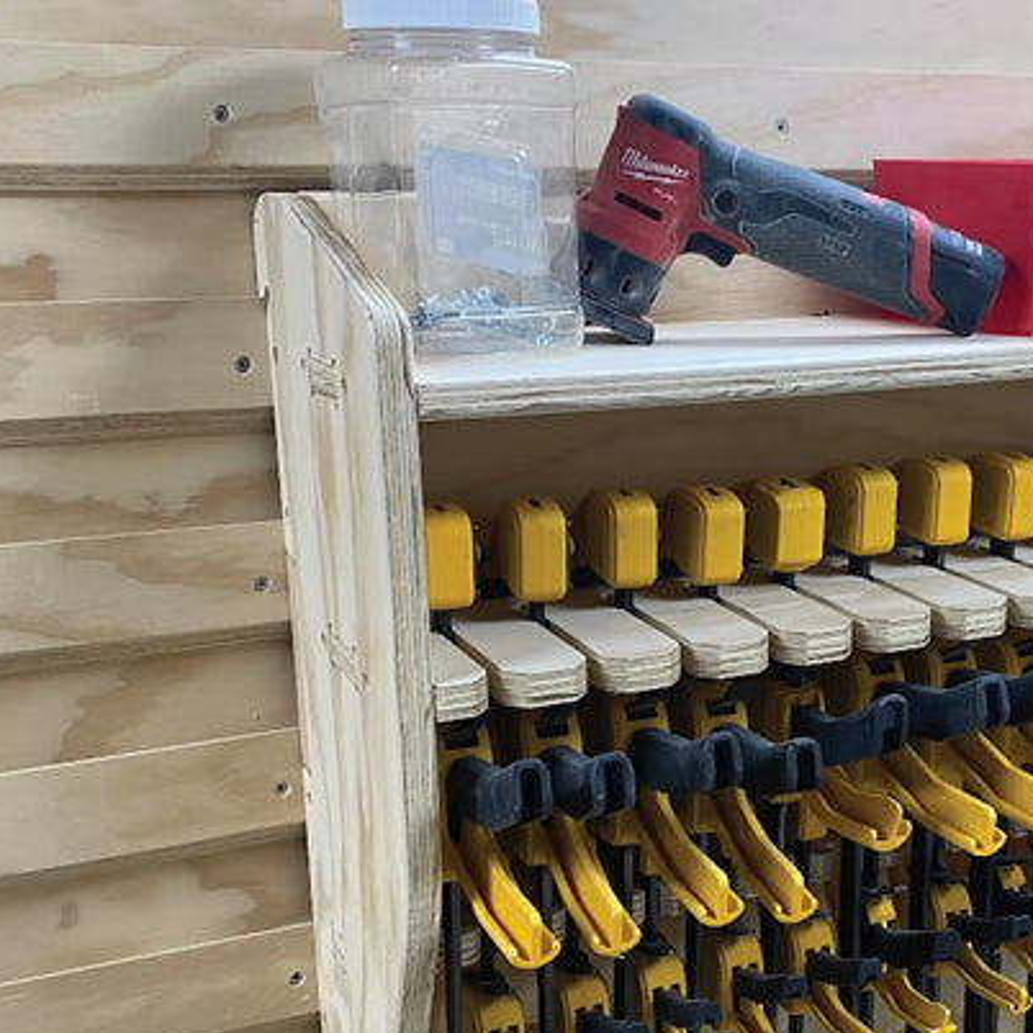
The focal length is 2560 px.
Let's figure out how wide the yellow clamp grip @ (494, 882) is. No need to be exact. 1 in
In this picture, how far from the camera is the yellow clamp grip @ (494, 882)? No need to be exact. 54 in
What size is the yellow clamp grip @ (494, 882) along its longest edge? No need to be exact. 5 in
